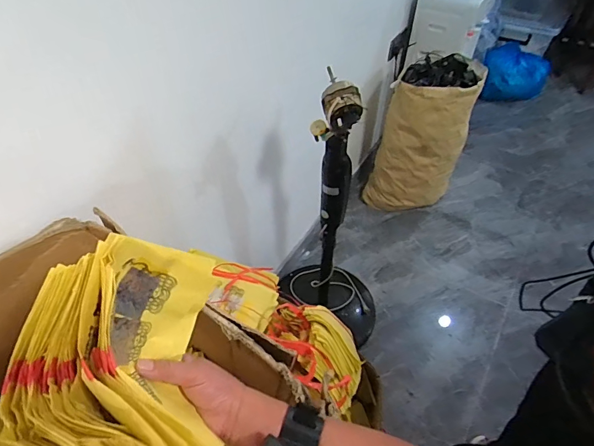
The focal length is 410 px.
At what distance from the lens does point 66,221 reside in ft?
1.864

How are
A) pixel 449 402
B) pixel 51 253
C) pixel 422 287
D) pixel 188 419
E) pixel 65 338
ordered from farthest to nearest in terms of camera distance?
1. pixel 422 287
2. pixel 449 402
3. pixel 51 253
4. pixel 188 419
5. pixel 65 338

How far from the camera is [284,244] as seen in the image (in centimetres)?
160.6

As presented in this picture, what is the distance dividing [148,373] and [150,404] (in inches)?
3.34

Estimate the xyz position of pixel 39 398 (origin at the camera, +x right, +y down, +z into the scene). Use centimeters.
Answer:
(-19.3, 13.2, 29.1)

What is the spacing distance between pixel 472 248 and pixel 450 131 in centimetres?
56.4

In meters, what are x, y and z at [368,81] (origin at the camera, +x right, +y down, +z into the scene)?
(0.291, -0.583, 1.727)

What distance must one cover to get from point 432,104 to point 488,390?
100.2cm

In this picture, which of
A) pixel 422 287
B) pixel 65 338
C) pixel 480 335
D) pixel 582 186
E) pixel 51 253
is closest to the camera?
pixel 65 338

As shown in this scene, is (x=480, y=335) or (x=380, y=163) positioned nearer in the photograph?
(x=480, y=335)

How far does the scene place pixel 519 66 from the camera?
234.2 cm

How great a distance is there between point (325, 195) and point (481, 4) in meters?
1.126

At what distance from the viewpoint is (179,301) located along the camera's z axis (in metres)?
0.397

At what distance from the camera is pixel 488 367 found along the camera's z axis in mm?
1455

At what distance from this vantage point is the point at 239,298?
741 millimetres

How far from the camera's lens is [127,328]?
1.154ft

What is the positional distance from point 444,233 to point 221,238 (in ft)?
3.650

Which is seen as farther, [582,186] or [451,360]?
[582,186]

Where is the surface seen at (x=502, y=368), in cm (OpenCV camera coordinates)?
(70.1, 50.2, 147.3)

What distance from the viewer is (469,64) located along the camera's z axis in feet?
5.239

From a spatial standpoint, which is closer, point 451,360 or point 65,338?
point 65,338

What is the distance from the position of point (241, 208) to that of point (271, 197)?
0.708ft

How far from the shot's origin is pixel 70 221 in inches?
22.44
